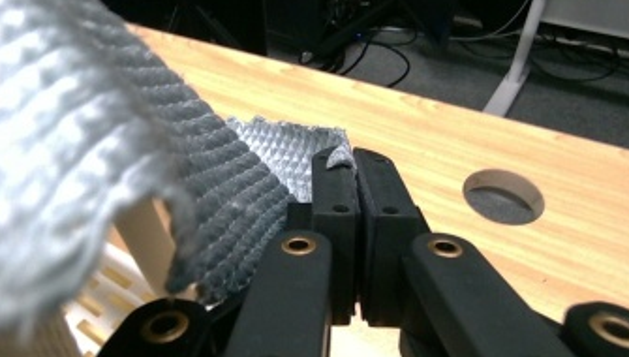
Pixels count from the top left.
Which lies at the greater depth: point (275, 47) or point (186, 46)? Tell me briefly.
Looks like point (275, 47).
Depth to point (293, 117), please. I need it in centimeters. Round it. Tell me briefly.
34 centimetres from the camera.
For this image, determine the depth of point (522, 53). I need it in centimeters. Round it. Tell me briefly.
Roughly 134 centimetres from the viewpoint.
Which object lies further away from the lens, point (506, 248) or point (256, 310)? Answer in a sentence.
Point (506, 248) is deeper.
the depth at point (338, 164)? I need it in centimeters. Round it. Tell me briefly.
Maybe 11 centimetres.
